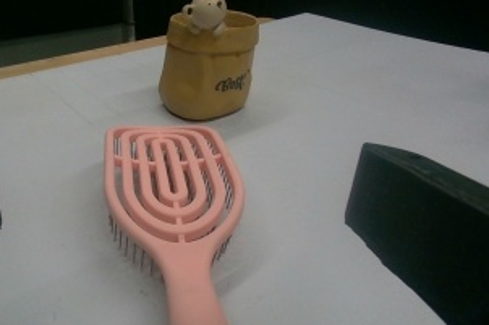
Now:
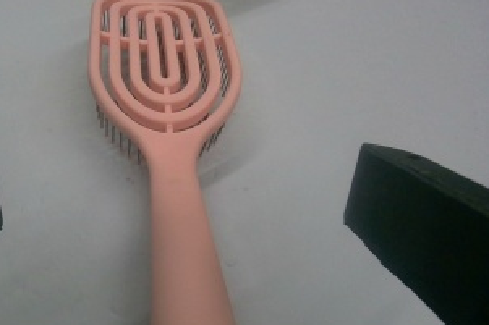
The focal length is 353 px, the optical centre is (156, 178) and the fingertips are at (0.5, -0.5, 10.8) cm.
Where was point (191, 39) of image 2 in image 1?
[194, 160]
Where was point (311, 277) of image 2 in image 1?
out of view
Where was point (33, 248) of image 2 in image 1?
out of view
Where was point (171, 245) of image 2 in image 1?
out of view
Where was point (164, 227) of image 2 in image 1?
out of view
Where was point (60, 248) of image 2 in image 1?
out of view
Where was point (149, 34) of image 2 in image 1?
[156, 157]
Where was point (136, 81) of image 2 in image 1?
[148, 196]
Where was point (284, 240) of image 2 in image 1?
out of view
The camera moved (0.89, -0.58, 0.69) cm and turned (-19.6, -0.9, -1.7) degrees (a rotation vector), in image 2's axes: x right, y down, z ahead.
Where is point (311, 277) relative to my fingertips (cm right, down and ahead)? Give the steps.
Same point in image 1: out of view, so can't triangulate
Depth by eye ≈ 14.6 cm
Right of the camera = (x - centre x) * depth / focal length = (311 - 156) * 14.6 / 353 = 6.4 cm
Down from the camera = (y - centre y) * depth / focal length = (277 - 178) * 14.6 / 353 = 4.1 cm
From the fingertips = (right, down, depth) - fingertips = (6.4, 4.1, 14.6) - (0.5, -0.5, 10.8) = (5.9, 4.6, 3.8) cm
Between the fingers? no
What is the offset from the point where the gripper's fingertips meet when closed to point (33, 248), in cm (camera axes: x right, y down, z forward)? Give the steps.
Same point in image 1: out of view, so can't triangulate
Depth by eye ≈ 15.0 cm
Right of the camera = (x - centre x) * depth / focal length = (33 - 156) * 15.0 / 353 = -5.2 cm
Down from the camera = (y - centre y) * depth / focal length = (248 - 178) * 15.0 / 353 = 3.0 cm
From the fingertips = (right, down, depth) - fingertips = (-5.2, 3.0, 15.0) - (0.5, -0.5, 10.8) = (-5.7, 3.5, 4.2) cm
Between the fingers? no
